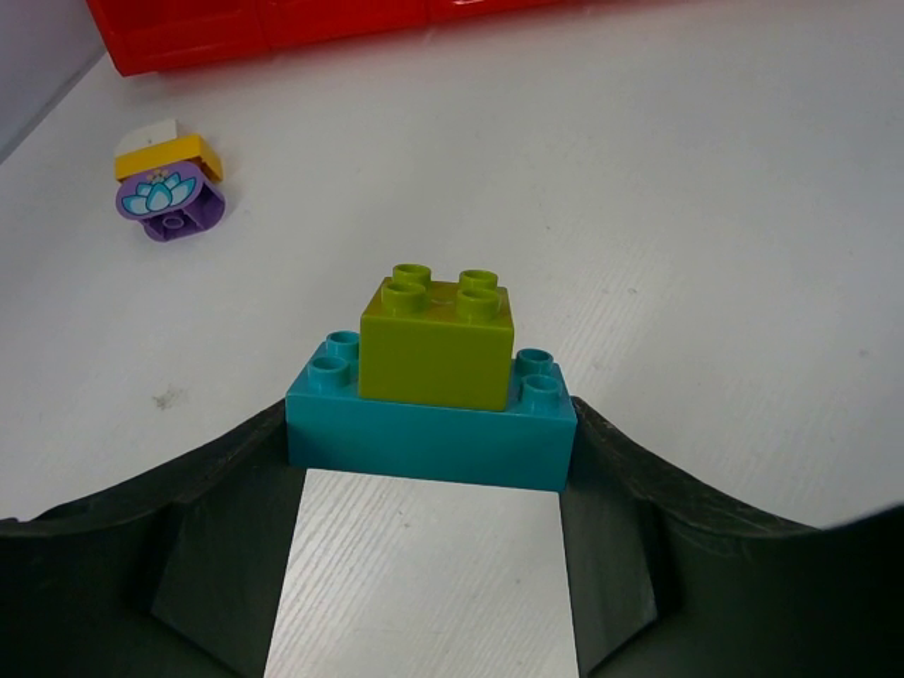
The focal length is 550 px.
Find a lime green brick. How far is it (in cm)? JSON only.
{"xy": [438, 339], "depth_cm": 11.3}
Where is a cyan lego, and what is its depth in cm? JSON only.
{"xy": [341, 431], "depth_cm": 12.1}
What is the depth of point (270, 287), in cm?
37.1
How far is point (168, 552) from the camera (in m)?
0.07
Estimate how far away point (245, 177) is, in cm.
40.3
